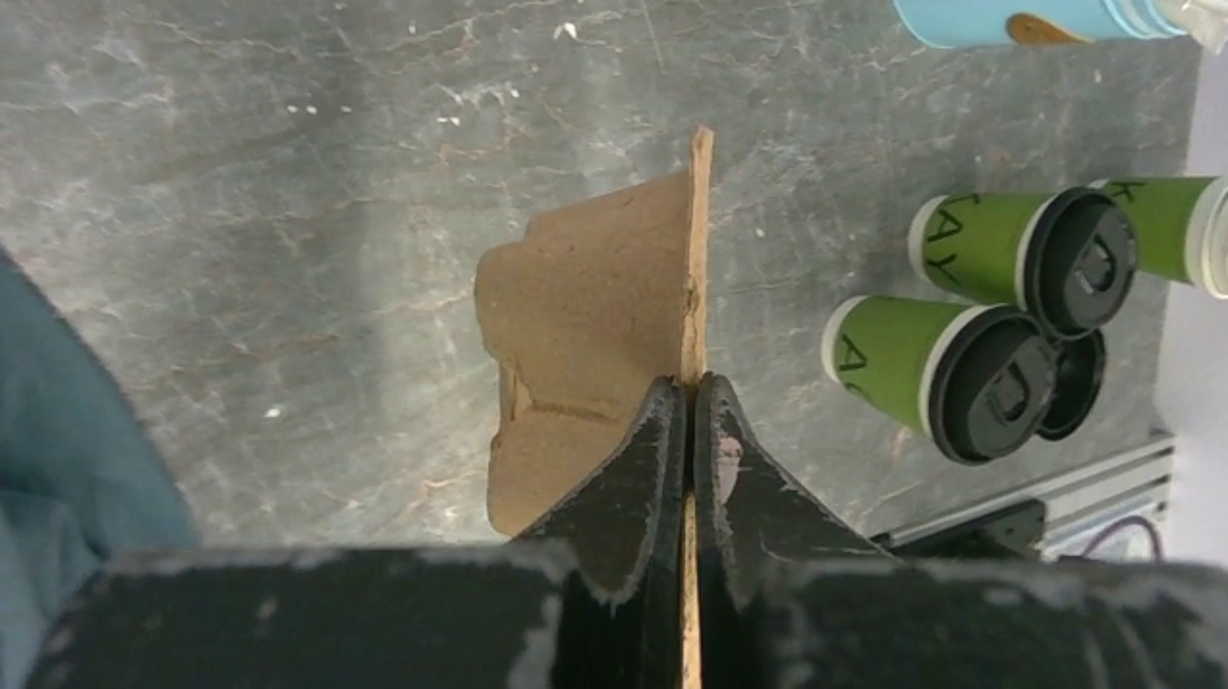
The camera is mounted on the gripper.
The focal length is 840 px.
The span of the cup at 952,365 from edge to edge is 0.076 m.
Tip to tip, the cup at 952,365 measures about 0.132 m.
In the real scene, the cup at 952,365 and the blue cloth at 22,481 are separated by 0.399 m, point to point.
